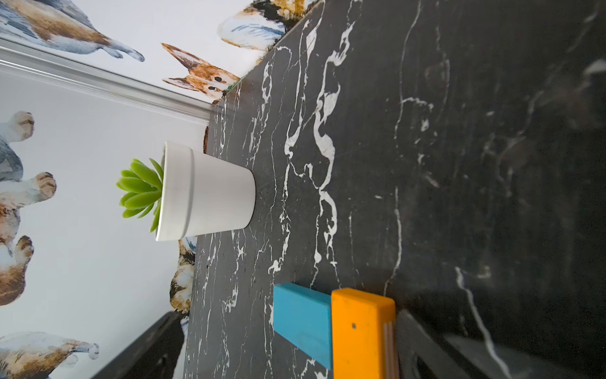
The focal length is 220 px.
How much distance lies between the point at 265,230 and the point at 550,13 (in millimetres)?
185

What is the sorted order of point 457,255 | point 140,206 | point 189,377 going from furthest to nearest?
point 189,377 → point 140,206 → point 457,255

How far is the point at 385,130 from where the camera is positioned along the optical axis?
111 millimetres

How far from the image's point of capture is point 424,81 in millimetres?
98

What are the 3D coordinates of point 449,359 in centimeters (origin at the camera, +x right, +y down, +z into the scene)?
(4.6, 5.0, 7.1)

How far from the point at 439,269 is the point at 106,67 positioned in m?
0.552

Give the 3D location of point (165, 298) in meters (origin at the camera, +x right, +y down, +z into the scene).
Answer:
(-0.313, 0.231, 0.479)

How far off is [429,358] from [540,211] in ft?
0.182

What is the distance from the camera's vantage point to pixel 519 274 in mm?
69

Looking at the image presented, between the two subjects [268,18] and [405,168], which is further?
[268,18]

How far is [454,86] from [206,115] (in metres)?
0.494

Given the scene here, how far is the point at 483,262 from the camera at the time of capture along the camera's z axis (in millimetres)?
75

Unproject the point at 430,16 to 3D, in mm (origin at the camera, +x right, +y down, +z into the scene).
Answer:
(54, -68, 99)

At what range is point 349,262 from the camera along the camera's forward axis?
118 millimetres

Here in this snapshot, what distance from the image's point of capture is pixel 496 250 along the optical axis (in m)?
0.073

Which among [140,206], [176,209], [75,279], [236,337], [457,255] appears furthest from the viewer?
[75,279]

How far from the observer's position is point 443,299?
0.083 meters

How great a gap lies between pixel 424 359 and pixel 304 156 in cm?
12.1

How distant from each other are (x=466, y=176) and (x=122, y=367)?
12.2 centimetres

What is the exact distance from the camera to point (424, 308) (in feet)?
0.287

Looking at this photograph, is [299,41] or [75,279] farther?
[75,279]

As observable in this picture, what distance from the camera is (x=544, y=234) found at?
0.066 meters

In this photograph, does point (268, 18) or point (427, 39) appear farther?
point (268, 18)
